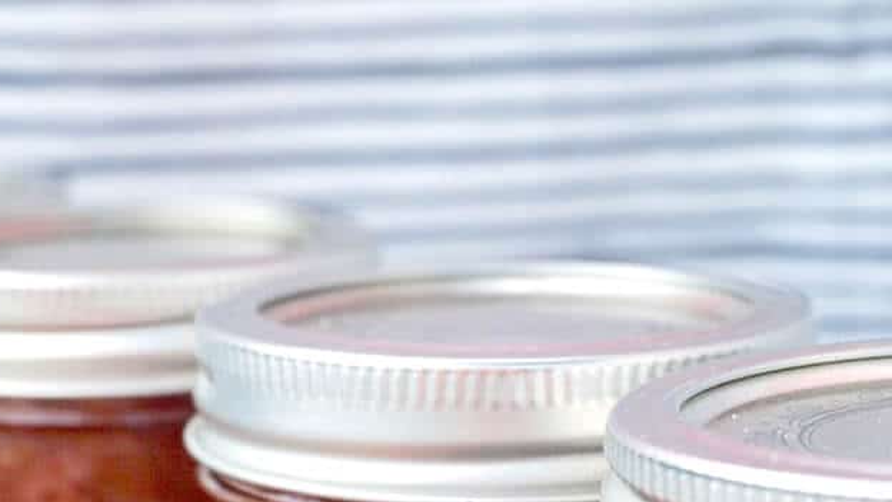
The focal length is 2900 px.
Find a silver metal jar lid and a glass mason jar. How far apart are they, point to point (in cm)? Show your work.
Silver metal jar lid: pixel (455, 376), depth ≈ 33.1 cm
Glass mason jar: pixel (446, 492), depth ≈ 33.3 cm
Gap in the image plane ≈ 1.3 cm
Depth gap = 33.3 - 33.1 = 0.2 cm
Distance = √(gap in the image plane² + depth gap²) = √(1.3² + 0.2²) = 1.3 cm
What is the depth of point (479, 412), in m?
0.332
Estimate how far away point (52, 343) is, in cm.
38.8
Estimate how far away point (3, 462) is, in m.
0.395
